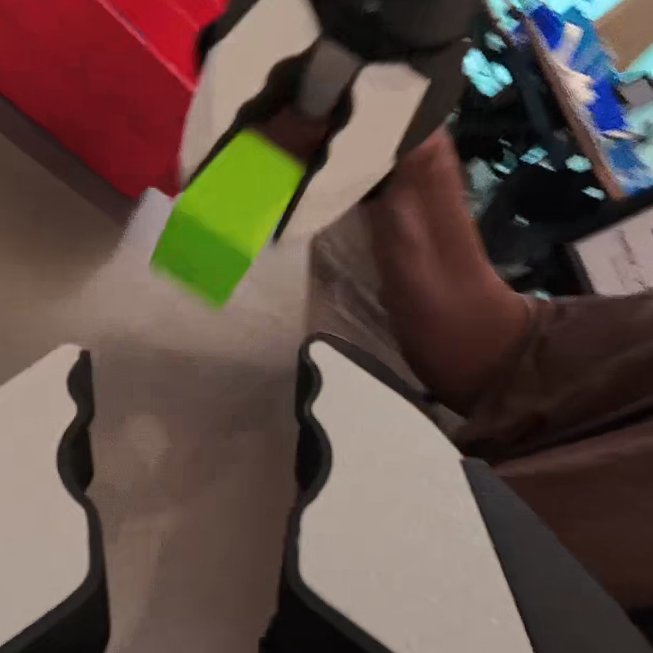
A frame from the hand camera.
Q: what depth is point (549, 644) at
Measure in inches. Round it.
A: About 3 inches.
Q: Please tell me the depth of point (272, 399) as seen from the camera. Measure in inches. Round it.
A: About 18 inches.
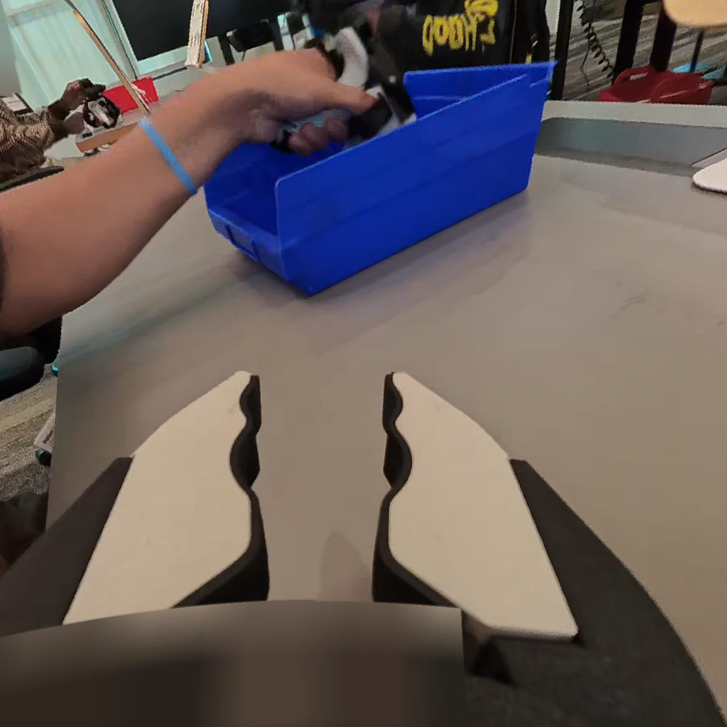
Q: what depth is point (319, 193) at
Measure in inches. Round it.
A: About 14 inches.
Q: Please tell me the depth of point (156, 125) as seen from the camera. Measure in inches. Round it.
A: About 15 inches.
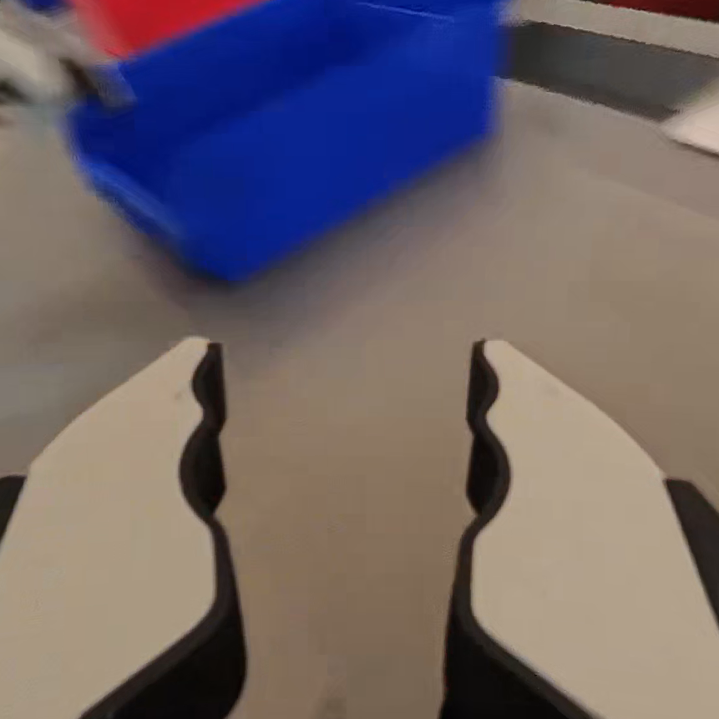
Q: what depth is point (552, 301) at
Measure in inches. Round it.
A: About 16 inches.
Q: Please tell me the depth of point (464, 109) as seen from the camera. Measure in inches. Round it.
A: About 21 inches.
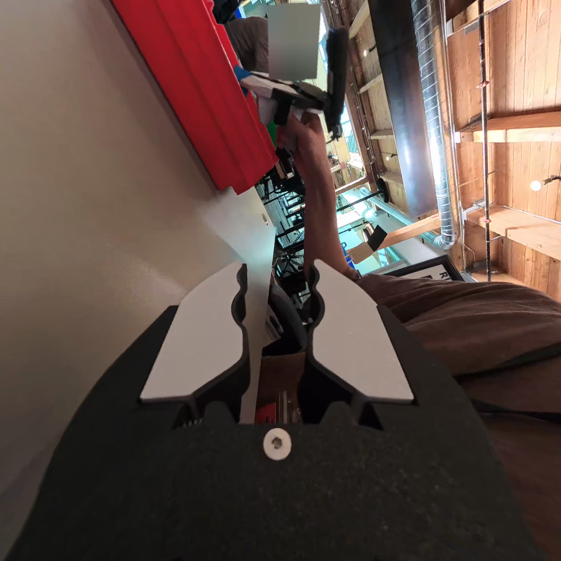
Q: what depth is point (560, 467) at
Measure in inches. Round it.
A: About 7 inches.
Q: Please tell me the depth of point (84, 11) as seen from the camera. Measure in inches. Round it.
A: About 9 inches.
